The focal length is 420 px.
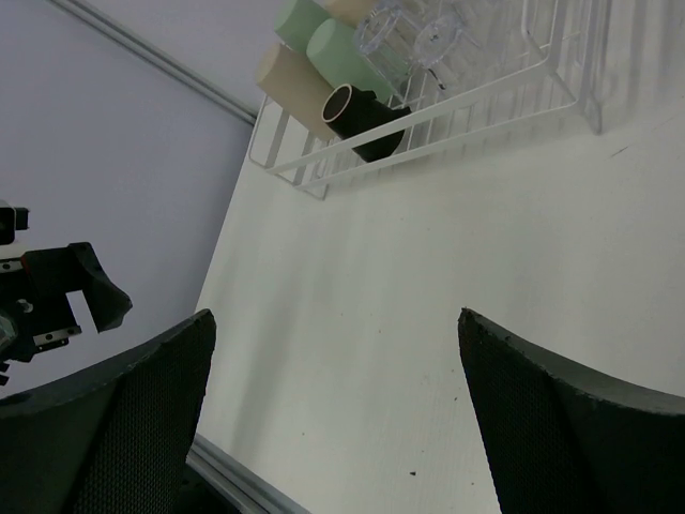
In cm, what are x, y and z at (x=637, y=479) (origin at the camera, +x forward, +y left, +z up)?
(6.1, -4.3, -3.2)

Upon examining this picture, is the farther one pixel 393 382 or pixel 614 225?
pixel 393 382

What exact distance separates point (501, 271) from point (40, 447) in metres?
0.374

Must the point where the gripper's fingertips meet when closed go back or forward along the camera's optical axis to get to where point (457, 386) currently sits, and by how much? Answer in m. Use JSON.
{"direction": "forward", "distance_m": 0.227}

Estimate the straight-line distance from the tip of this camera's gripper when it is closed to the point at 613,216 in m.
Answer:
0.283

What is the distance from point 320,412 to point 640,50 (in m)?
0.479

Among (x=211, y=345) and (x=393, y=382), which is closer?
(x=211, y=345)

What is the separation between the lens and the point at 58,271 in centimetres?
42.2

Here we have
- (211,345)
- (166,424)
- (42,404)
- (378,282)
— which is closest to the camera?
(42,404)

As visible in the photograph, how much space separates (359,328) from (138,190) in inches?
24.68

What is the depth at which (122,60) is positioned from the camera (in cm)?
86.2

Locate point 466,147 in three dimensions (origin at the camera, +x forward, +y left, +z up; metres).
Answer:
(0.468, -0.141, 0.124)

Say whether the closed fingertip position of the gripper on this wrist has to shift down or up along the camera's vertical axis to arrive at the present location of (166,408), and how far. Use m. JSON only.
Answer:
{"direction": "down", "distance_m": 0.017}

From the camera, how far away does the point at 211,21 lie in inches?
30.95

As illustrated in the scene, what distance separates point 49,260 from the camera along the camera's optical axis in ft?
1.377

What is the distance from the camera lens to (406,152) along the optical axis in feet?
1.543

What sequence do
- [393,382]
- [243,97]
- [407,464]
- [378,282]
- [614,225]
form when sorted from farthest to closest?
[243,97] → [378,282] → [393,382] → [407,464] → [614,225]

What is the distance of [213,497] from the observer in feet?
1.918

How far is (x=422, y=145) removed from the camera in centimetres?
52.2

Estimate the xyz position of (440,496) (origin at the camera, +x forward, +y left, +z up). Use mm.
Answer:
(352, -85, -202)

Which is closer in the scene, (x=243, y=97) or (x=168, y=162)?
(x=168, y=162)

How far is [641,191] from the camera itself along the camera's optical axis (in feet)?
1.034

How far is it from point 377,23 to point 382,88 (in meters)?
0.093

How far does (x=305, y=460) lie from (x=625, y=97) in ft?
1.599

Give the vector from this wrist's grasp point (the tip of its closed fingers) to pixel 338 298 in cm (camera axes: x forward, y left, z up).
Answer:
(39.5, 0.0, -3.1)

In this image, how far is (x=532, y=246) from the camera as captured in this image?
367 millimetres

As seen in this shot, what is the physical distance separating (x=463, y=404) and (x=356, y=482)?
147 millimetres
